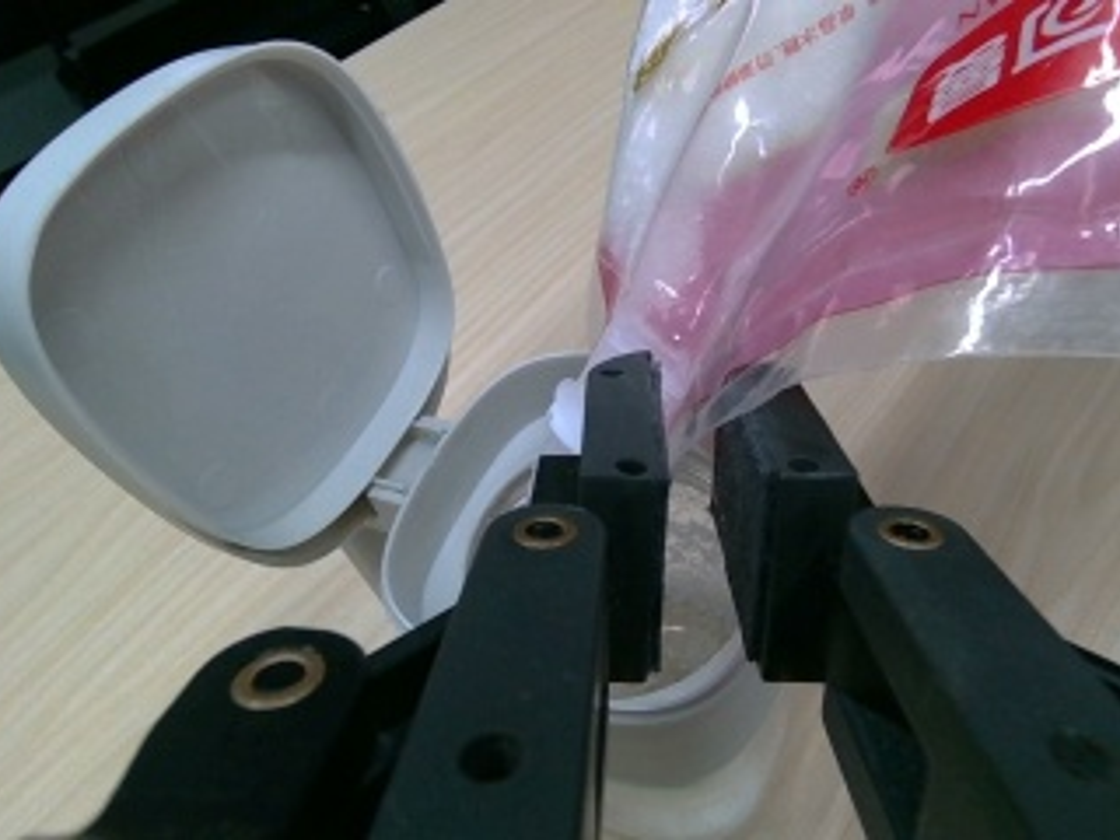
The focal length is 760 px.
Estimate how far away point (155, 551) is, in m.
0.281
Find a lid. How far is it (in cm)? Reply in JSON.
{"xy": [215, 288], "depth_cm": 12.1}
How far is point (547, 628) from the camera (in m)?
0.063
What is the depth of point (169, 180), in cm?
11.1
